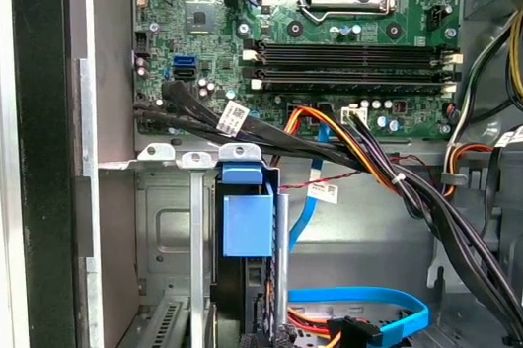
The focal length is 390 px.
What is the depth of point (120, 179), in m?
0.28
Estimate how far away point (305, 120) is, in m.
0.30
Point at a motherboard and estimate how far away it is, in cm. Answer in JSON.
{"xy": [336, 35], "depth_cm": 29.1}
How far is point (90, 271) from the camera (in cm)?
15.4
